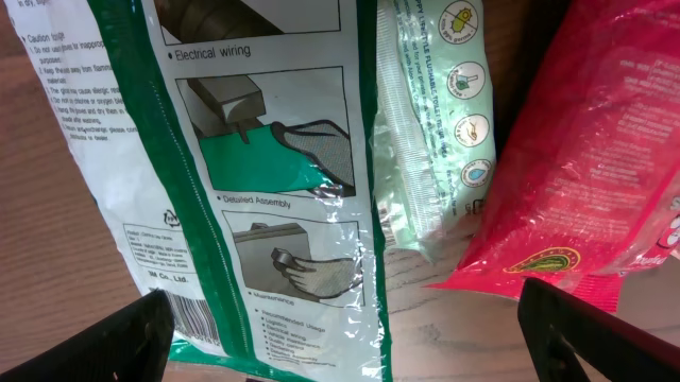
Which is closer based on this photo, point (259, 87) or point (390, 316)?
point (259, 87)

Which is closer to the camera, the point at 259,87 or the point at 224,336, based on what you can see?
the point at 259,87

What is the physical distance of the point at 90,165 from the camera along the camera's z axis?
0.471 ft

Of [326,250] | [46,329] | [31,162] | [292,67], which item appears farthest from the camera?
[46,329]

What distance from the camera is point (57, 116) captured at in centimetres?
13.6

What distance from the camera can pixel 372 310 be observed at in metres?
0.130

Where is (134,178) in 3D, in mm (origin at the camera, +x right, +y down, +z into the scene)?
(-81, -4, 138)

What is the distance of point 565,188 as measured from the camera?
121 mm

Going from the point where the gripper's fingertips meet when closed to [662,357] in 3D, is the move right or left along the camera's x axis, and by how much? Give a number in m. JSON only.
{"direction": "right", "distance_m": 0.054}

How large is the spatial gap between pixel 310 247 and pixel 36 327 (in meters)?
0.194

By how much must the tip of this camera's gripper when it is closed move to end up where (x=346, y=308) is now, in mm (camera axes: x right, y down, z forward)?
(4, 11, 37)

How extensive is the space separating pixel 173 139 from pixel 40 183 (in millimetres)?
94

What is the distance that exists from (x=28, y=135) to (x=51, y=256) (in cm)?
6.7

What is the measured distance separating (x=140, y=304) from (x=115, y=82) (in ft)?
0.250

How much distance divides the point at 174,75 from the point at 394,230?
10.8 cm

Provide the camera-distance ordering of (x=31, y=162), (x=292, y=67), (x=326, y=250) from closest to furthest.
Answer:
(x=292, y=67)
(x=326, y=250)
(x=31, y=162)

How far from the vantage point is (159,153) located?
12.5 cm

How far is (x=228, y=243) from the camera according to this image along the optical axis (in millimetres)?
138

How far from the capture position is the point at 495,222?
0.132 m

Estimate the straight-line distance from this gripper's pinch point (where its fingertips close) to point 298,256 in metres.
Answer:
0.036

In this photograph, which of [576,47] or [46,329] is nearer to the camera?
[576,47]

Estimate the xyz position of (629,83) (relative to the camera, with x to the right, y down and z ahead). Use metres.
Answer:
(0.093, -0.034, 0.109)

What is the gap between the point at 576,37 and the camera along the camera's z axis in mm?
112

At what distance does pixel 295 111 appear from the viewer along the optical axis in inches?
4.05

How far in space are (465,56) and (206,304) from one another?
5.97 inches

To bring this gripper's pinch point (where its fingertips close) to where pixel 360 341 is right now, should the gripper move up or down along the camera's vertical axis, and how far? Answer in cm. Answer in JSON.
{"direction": "down", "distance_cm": 2.7}

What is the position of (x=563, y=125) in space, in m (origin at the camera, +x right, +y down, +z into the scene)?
(0.077, -0.022, 0.116)
